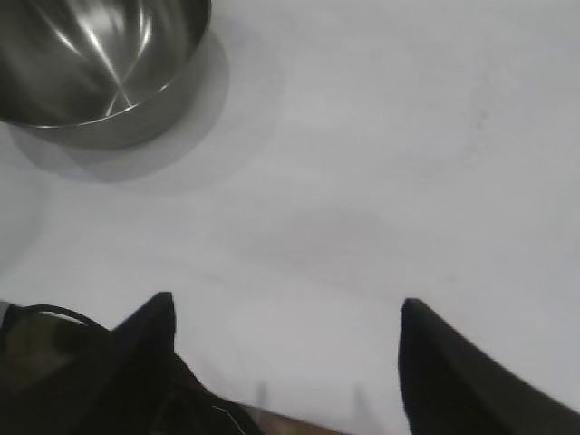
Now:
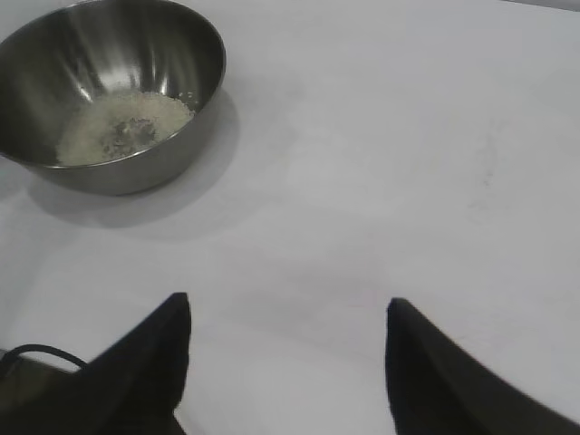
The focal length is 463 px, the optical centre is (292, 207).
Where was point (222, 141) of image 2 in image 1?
[213, 88]
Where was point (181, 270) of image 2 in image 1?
[182, 223]
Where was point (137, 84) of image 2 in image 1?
[119, 28]
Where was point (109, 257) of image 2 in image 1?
[109, 213]
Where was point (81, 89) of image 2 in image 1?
[60, 36]
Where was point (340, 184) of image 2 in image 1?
[335, 129]
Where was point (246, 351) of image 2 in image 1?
[251, 298]
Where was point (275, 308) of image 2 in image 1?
[276, 256]
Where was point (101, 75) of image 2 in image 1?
[80, 18]
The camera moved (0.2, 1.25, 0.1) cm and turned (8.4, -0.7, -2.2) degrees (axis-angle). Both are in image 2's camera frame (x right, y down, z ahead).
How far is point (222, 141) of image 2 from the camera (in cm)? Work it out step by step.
Match in image 1: (213, 88)
Lens distortion: small
Without the rotation = (213, 88) rotated by (-8.4, 0.7, 2.2) degrees = (224, 156)
Disparity in y = 156 - 141 = 15 px
Pixels from centre = 156 - 207 = -51 px
Depth = (focal length * move down - pixels from centre * move ahead) / disparity = (463 * 1.25 - (-51) * 0.1) / 15 = (578.75 - (-5.1)) / 15 = 583.85 / 15 = 38.9 cm
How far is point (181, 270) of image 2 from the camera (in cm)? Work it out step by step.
Match in image 1: (182, 223)
Lens distortion: small
Without the rotation = (182, 223) rotated by (-8.4, 0.7, 2.2) degrees = (184, 287)
Disparity in y = 287 - 270 = 17 px
Pixels from centre = 287 - 207 = 80 px
Depth = (focal length * move down - pixels from centre * move ahead) / disparity = (463 * 1.25 - 80 * 0.1) / 17 = (578.75 - 8) / 17 = 570.75 / 17 = 33.6 cm
